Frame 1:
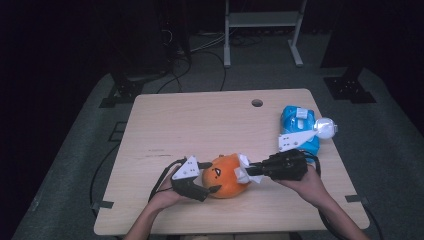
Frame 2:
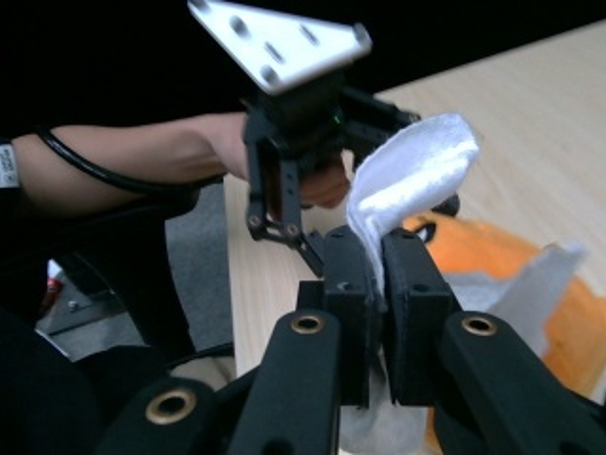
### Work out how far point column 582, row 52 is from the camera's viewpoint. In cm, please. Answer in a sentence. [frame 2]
In camera coordinates, point column 582, row 52 has a depth of 50.6 cm.

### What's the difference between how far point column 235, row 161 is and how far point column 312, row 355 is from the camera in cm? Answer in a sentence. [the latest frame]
With point column 312, row 355 set to zero depth, point column 235, row 161 sits at 26.0 cm.

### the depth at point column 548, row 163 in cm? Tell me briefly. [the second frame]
Point column 548, row 163 sits 37.4 cm from the camera.

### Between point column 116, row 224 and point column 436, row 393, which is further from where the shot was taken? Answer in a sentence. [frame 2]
Seen from the camera, of point column 436, row 393 and point column 116, row 224 the further one is point column 116, row 224.

